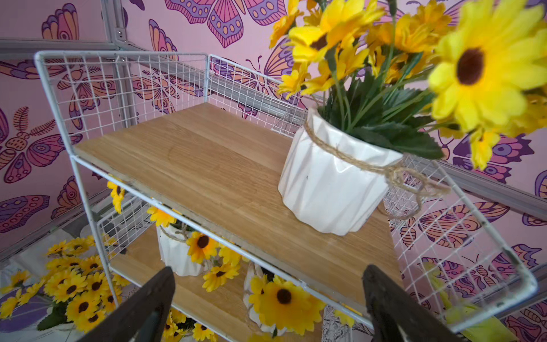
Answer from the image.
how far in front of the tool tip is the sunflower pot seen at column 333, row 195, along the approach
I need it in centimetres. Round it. 6
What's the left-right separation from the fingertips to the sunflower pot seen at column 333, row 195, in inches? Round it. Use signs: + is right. +2
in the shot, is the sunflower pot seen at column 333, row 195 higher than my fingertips yes
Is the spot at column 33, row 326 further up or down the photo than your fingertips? down
